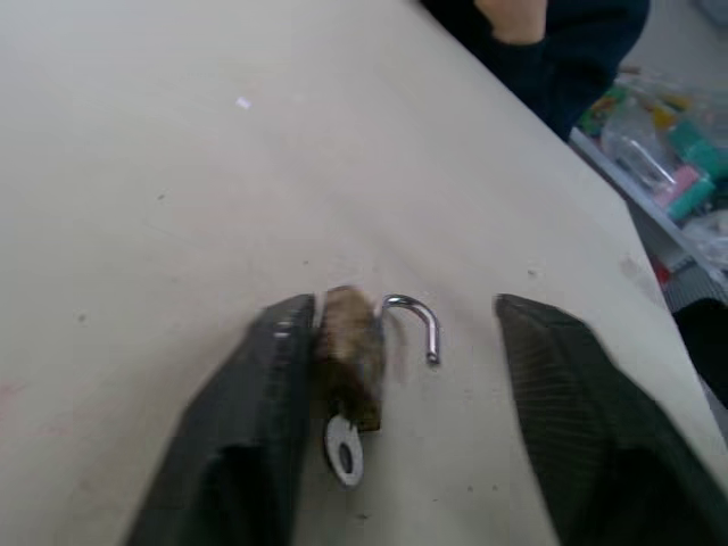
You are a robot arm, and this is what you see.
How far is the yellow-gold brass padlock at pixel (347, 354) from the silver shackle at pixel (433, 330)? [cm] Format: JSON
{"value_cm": 4.1}
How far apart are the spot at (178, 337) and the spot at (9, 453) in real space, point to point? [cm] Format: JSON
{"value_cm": 3.1}
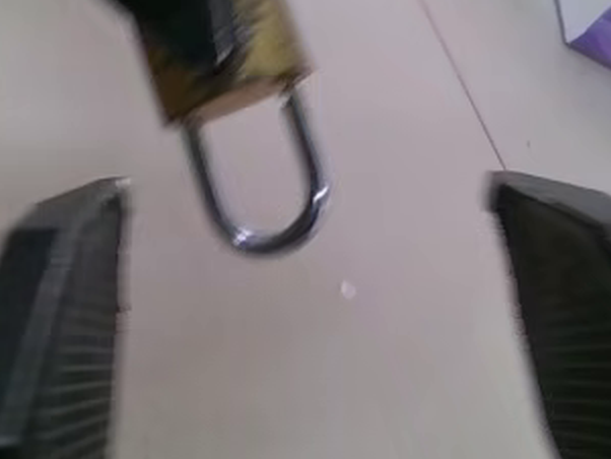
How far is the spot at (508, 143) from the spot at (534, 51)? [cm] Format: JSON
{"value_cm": 6.5}
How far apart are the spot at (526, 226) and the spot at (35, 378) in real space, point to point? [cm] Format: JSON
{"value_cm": 5.5}
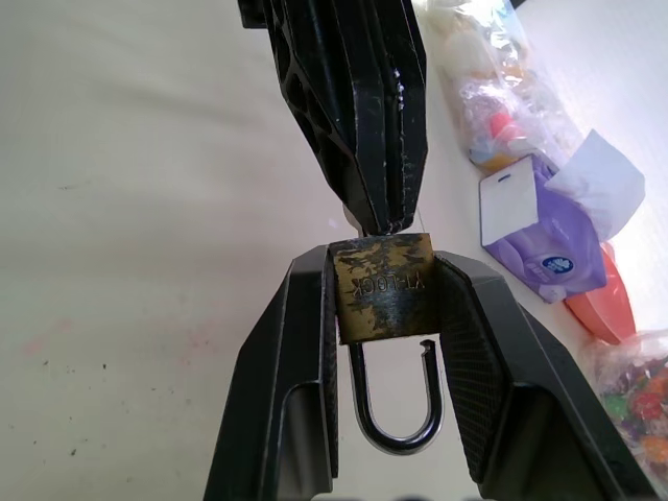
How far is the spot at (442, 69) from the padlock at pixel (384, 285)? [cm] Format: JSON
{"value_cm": 41.9}
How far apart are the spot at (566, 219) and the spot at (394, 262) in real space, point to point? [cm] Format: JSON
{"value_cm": 31.2}
